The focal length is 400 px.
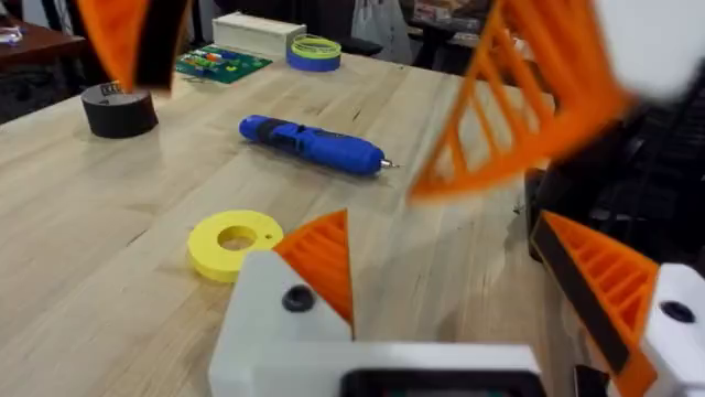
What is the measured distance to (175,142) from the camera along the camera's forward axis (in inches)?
22.00

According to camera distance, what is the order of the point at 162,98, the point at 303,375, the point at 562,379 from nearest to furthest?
the point at 303,375, the point at 562,379, the point at 162,98

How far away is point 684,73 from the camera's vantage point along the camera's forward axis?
9.8cm

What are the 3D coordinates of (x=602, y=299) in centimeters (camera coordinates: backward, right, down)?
(-15.3, 9.6, 3.7)

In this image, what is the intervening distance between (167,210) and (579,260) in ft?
1.313

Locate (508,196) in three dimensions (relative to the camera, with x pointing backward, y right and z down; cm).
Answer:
(-52.9, 21.0, -0.8)

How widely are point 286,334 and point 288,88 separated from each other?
2.368ft

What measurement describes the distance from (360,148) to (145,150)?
28.5cm

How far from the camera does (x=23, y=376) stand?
0.914ft

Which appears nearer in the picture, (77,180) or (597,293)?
(597,293)

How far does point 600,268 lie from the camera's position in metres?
0.170

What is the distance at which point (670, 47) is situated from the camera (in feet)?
0.319

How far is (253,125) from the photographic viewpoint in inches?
21.84

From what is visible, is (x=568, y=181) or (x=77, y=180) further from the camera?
(x=77, y=180)

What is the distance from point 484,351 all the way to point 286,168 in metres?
0.466

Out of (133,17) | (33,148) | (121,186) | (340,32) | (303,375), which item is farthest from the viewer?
(340,32)

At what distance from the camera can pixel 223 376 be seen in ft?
0.272

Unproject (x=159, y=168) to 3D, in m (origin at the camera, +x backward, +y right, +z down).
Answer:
(-0.504, -0.239, -0.043)

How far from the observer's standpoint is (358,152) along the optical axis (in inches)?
20.00

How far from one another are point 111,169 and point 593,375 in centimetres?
54.3

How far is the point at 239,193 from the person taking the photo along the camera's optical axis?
476 mm

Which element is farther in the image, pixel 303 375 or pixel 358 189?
pixel 358 189

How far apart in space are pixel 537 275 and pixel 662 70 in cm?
35.1
